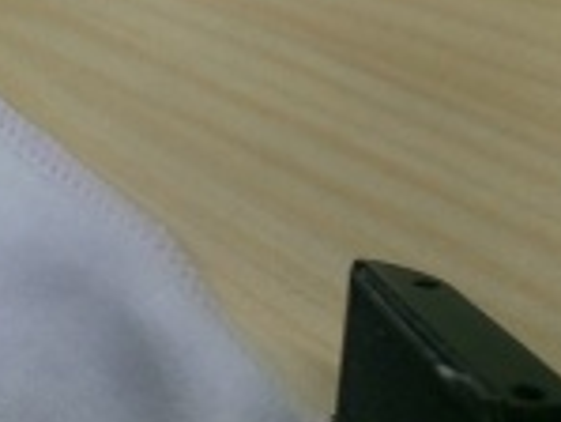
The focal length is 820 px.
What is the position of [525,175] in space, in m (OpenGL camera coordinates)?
(0.038, 0.005, -0.144)

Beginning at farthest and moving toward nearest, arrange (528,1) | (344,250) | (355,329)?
(528,1)
(344,250)
(355,329)

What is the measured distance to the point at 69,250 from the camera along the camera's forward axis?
0.11m

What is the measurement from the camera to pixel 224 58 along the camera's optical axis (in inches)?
6.05

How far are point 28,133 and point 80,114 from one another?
10 millimetres

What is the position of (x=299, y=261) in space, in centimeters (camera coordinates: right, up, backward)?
(0.2, -0.8, -13.2)

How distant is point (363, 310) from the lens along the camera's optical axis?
93 mm

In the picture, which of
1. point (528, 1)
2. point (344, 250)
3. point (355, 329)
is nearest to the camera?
point (355, 329)

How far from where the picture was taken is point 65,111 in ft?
0.47

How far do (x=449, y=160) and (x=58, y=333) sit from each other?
0.239 feet

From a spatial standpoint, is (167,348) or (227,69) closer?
(167,348)

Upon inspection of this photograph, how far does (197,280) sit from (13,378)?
1.37 inches

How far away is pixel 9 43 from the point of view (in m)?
0.15

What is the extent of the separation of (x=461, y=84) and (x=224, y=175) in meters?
0.04

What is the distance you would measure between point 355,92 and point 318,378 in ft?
0.21

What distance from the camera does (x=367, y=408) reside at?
9.2 cm

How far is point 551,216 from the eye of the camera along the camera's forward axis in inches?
5.52

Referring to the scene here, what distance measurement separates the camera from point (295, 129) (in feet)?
0.48

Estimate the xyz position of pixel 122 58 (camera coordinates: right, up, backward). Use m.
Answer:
(-0.029, 0.028, -0.152)

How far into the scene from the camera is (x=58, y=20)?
15.6cm

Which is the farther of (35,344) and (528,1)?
(528,1)

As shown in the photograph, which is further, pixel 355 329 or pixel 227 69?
pixel 227 69
